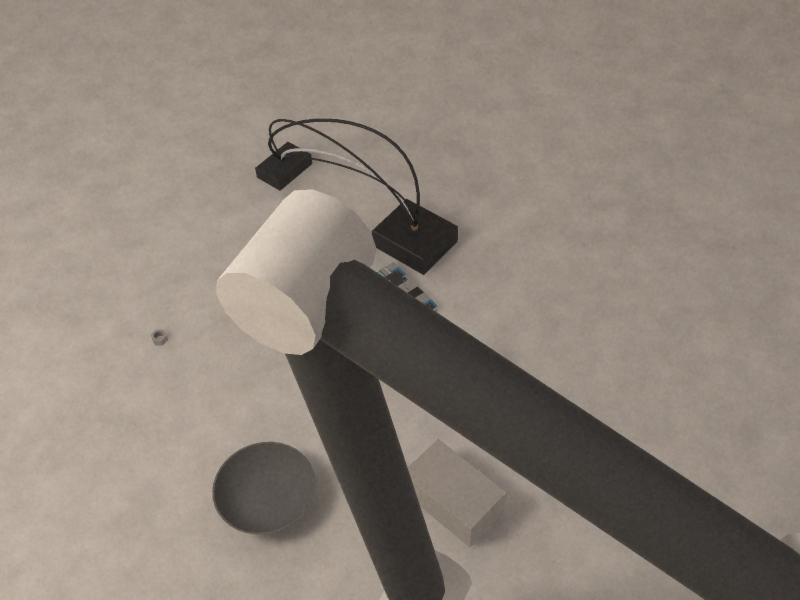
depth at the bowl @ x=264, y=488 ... 1.58 m.
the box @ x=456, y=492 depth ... 1.50 m.
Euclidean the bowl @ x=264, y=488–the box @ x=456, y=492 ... 0.31 m.
